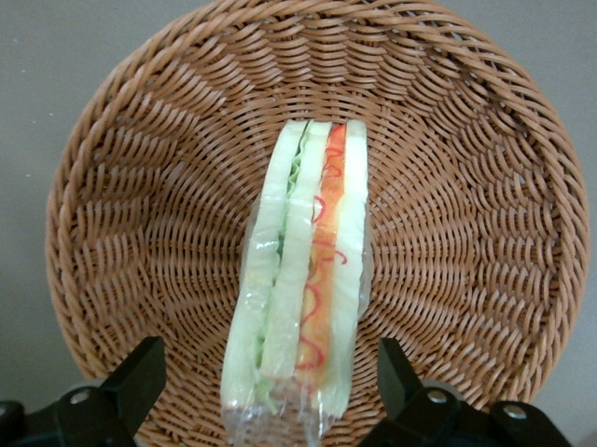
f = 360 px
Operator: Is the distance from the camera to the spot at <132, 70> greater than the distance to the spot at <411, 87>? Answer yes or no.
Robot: No.
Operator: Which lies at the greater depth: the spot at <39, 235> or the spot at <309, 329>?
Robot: The spot at <39, 235>.
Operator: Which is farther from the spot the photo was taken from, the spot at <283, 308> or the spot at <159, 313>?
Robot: The spot at <159, 313>.
